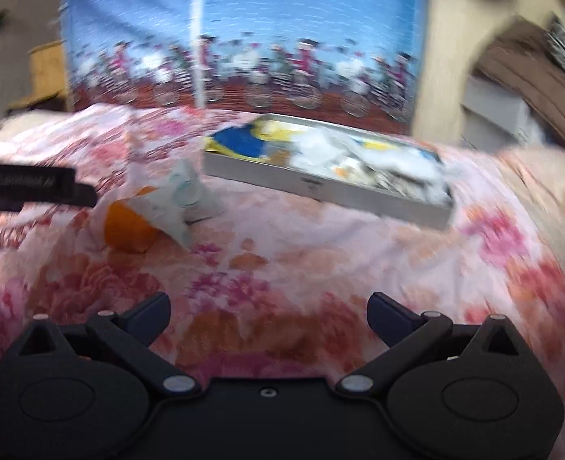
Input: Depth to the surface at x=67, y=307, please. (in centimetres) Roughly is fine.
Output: 19 cm
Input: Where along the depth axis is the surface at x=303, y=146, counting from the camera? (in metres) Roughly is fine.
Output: 0.40 m
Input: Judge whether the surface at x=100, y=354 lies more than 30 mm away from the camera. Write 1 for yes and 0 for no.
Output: 1
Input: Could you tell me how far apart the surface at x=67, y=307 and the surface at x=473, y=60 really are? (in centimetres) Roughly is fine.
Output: 132 cm
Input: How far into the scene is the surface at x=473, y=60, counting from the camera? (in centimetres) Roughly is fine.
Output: 84 cm
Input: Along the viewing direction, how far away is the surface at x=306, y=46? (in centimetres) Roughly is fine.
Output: 89 cm
